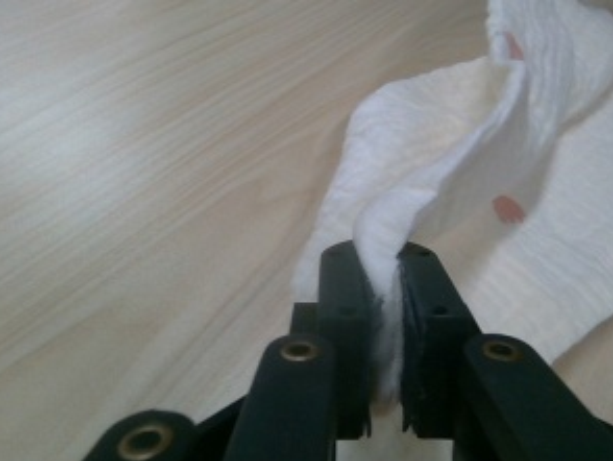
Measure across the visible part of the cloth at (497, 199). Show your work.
Actual span: about 12.2 cm
Opposite edges: (386, 86), (610, 314)
Span in the image = sqrt((610 - 386)^2 + (314 - 86)^2) = 320 px
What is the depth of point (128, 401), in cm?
13.3
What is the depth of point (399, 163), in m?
0.16
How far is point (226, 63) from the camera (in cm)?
24.3
